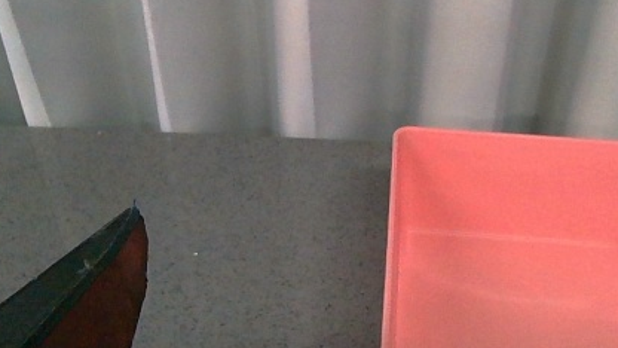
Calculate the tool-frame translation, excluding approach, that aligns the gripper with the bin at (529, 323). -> Right: 0.136 meters; down: 0.298 meters.
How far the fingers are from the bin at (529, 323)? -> Approx. 0.394 meters.
